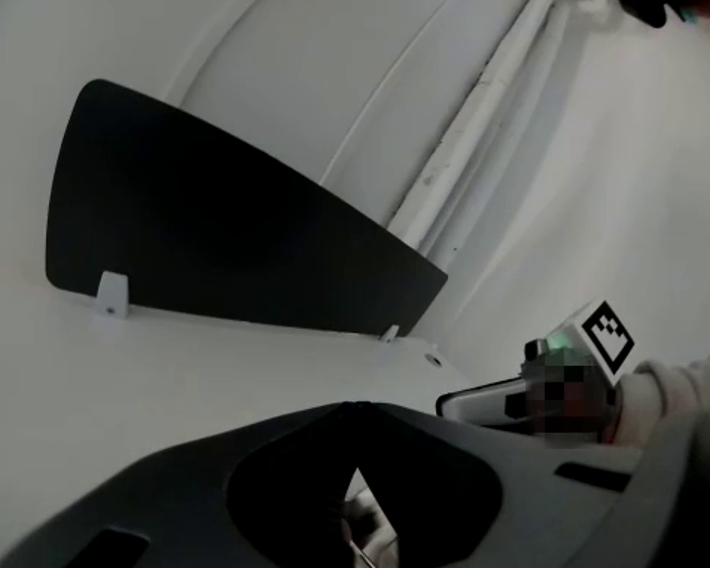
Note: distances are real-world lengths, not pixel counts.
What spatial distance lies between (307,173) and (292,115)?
111 millimetres

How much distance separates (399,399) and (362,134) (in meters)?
0.572

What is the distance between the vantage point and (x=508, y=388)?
0.458 ft

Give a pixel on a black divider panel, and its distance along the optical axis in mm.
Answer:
(221,235), 267 mm

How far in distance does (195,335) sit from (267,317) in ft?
0.400

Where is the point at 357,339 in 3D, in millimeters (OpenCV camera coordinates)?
(8, 146, 575)

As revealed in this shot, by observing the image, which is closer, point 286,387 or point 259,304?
point 286,387

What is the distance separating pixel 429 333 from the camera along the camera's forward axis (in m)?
0.976

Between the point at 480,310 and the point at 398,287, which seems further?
the point at 480,310

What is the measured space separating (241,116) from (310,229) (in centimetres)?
22.3

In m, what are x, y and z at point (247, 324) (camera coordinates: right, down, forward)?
(-0.196, 0.073, 0.382)

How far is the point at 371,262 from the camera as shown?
1.482 ft

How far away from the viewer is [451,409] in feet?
0.525

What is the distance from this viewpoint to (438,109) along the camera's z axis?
50.9 centimetres

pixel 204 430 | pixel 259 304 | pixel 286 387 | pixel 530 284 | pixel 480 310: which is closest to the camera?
pixel 204 430

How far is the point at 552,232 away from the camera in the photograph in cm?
73.1

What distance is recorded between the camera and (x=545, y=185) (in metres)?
0.762

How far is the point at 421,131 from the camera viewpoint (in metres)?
0.520
